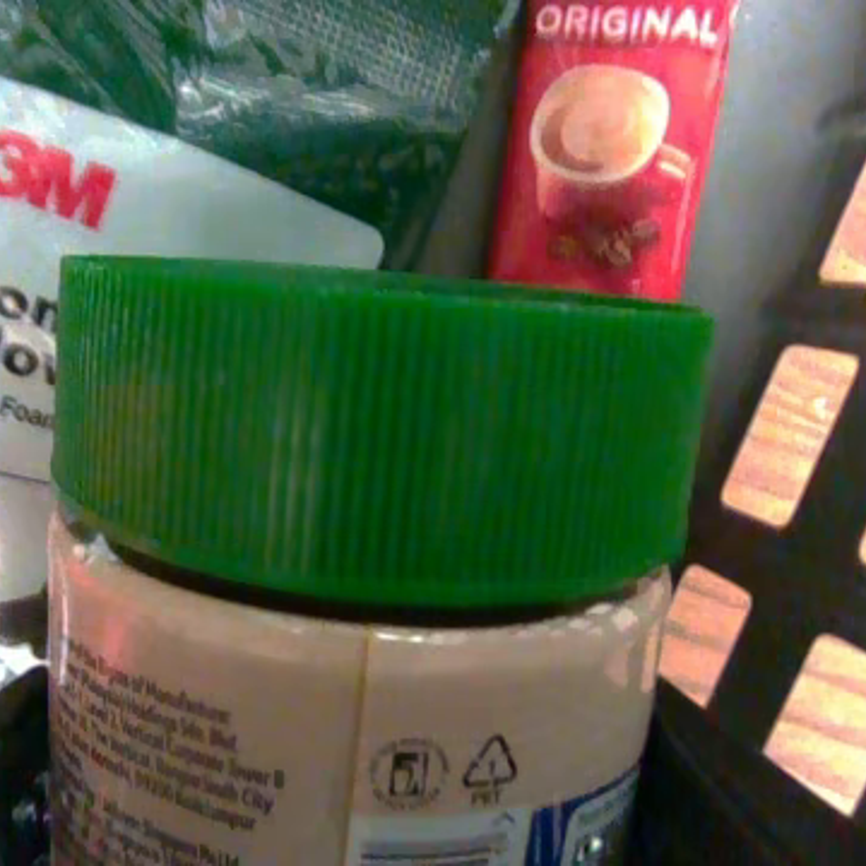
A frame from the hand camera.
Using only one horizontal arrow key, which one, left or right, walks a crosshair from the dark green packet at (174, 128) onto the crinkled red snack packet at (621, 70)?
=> right
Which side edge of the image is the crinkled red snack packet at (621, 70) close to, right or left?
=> right
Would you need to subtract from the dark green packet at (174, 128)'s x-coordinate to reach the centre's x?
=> no
